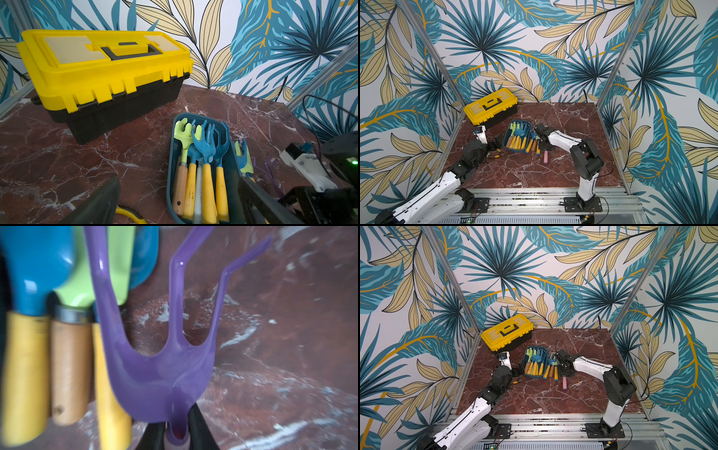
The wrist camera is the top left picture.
<question>in gripper frame, up/down to the yellow-lidded black toolbox at (108, 77)?
(A) down: 3.6cm
(B) up: 3.6cm</question>
<answer>B</answer>
<question>Left or right: which way must the jaws travel to line up with the purple tines at (269, 168)?
(A) right
(B) left</question>
<answer>A</answer>
<question>Along the approach direction, how far must the gripper still advance to reach the storage box at (170, 155)?
(A) 21.5cm
(B) 13.4cm</question>
<answer>B</answer>
<question>Compute the lateral displacement of the yellow-lidded black toolbox at (108, 77) from the center of the fingertips.
(A) left: 12.8cm
(B) right: 12.8cm</question>
<answer>A</answer>
<question>Sideways distance, fingertips to the storage box at (170, 155)?</question>
<answer>left: 1.7cm</answer>
<question>Along the direction of approach, how far does the purple tines at (269, 168) lie ahead of the tips?
(A) 40.6cm
(B) 21.5cm</question>
<answer>B</answer>
<question>What's the depth of the yellow-lidded black toolbox at (108, 77) in this frame?
(A) 46.0cm
(B) 11.3cm
(C) 93.0cm
(D) 22.8cm</question>
<answer>D</answer>
